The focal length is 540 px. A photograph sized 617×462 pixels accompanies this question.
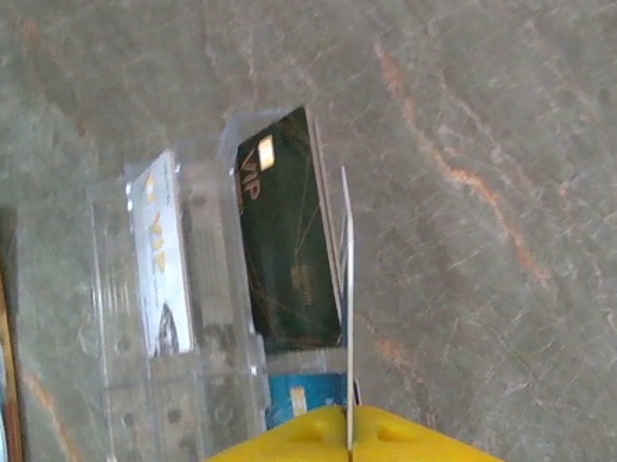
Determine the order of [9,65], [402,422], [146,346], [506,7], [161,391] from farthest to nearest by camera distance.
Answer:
[506,7] → [9,65] → [161,391] → [146,346] → [402,422]

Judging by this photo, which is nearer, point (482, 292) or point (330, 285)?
point (330, 285)

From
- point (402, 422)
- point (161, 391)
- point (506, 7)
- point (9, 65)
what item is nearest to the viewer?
point (402, 422)

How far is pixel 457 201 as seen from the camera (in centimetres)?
32.1

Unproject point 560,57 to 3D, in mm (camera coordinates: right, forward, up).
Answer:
(168, 347, 116)

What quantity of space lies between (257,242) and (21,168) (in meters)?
0.160

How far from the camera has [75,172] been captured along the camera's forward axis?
0.303m

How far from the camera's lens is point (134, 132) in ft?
1.016

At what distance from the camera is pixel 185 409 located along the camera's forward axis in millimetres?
284

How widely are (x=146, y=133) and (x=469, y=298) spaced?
206 mm

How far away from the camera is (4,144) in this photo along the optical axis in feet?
0.990

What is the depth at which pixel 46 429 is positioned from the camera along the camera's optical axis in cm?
27.8

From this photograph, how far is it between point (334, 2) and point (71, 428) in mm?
282

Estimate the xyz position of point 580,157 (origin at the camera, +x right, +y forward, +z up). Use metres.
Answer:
(0.175, 0.335, 0.047)

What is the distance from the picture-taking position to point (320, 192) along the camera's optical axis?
0.634 ft

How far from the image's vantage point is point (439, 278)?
0.311 meters

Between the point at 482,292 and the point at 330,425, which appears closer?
the point at 330,425

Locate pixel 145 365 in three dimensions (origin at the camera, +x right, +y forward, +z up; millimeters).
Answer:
(-83, 287, -69)

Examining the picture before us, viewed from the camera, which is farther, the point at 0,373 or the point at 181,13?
the point at 181,13

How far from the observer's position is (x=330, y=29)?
333 mm

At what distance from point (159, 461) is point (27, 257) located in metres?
0.125

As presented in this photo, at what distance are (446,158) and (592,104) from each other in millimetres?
112

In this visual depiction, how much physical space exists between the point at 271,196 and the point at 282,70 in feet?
0.457
